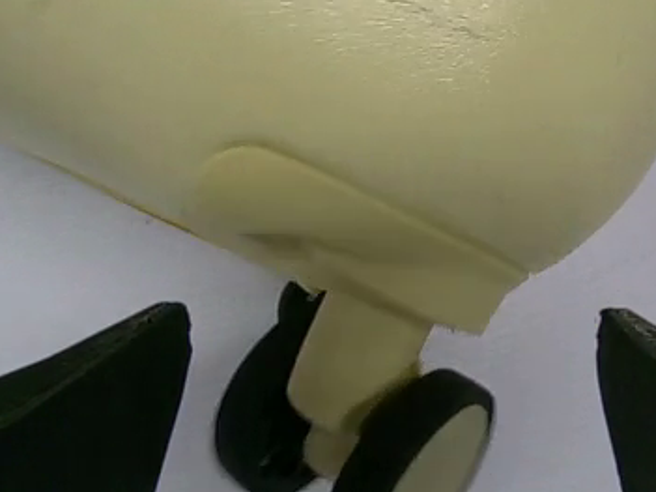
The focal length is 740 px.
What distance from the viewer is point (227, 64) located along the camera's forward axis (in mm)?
132

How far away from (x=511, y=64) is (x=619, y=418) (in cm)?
6.8

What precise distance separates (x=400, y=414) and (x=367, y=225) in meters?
0.049

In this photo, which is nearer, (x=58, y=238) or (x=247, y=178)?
(x=247, y=178)

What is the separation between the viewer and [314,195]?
0.455 feet

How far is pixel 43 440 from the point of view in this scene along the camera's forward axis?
0.101 metres

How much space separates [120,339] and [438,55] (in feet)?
0.240

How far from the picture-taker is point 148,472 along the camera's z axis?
13.3cm

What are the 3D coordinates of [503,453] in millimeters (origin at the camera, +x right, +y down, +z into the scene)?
(93, 110, 385)

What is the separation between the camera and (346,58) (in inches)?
5.13

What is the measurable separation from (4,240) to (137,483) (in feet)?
0.852

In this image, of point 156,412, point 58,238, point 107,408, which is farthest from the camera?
point 58,238

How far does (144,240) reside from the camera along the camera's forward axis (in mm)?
364

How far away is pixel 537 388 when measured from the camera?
383mm

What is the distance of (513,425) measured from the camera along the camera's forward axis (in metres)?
0.383

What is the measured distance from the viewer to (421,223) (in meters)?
0.140

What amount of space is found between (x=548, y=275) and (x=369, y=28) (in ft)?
0.905

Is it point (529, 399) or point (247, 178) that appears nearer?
point (247, 178)

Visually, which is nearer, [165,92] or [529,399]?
[165,92]

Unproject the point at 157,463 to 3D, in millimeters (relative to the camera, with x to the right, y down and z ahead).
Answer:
(-31, 39, 138)

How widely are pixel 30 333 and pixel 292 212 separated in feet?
0.869

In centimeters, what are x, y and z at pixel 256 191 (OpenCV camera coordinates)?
(-1.3, -1.0, 13.8)

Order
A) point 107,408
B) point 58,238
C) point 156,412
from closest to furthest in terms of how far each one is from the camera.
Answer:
point 107,408 → point 156,412 → point 58,238
